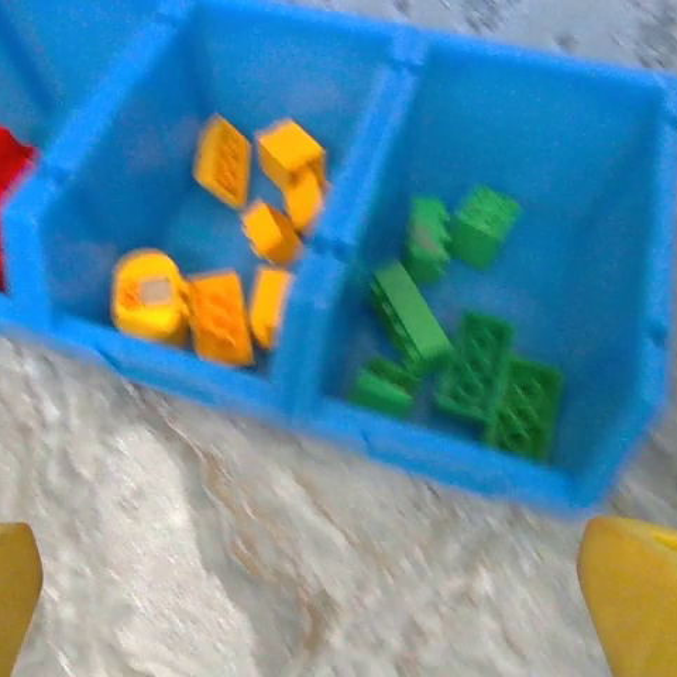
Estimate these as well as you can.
- Where is the blue bin seen at (113, 85) left-right relative to the gripper fingers, and how far? Measure in inches. Answer in JSON. Positive means right.
- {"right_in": -4.3}
- In the image seen by the wrist camera, must the arm shift upward or downward to aim at the blue bin seen at (113, 85)? Answer in JSON.
- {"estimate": "up"}
- Is the orange-yellow brick seen at (220, 327) less than 20 inches from the gripper's fingertips? Answer in JSON.
- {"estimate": true}
- Give the depth of the blue bin seen at (113, 85) relative to the camera. Measure in inches. Answer in JSON.
- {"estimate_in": 12.3}
